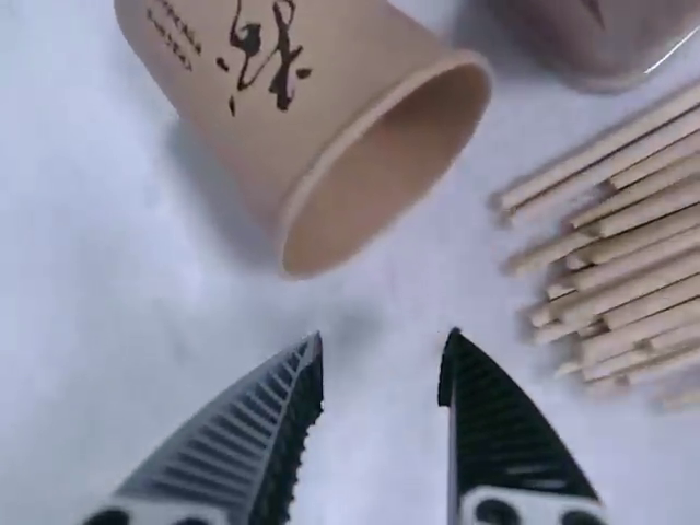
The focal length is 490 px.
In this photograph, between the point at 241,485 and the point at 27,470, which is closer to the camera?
the point at 241,485

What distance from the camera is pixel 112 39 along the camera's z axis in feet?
0.621

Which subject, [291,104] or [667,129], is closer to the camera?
[291,104]

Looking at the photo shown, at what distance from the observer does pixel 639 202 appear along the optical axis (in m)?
0.147

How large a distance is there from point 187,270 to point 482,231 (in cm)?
10.8

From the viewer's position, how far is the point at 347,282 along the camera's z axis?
173mm

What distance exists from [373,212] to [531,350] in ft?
0.222

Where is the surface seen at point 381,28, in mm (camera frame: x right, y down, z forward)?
(6, -48, 102)

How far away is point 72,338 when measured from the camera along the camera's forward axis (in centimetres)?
19.6

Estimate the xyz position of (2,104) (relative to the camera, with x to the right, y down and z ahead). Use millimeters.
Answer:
(-141, -65, 200)

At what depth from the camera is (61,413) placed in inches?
7.79

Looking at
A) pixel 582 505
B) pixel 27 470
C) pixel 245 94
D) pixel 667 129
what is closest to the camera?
pixel 582 505

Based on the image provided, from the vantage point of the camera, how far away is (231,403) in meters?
0.100

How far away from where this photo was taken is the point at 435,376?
6.57 inches

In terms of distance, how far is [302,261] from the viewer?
13.9 centimetres

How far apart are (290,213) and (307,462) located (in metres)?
0.111

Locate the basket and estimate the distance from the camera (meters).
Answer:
[591,45], 0.137 meters

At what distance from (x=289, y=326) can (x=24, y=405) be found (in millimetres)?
119
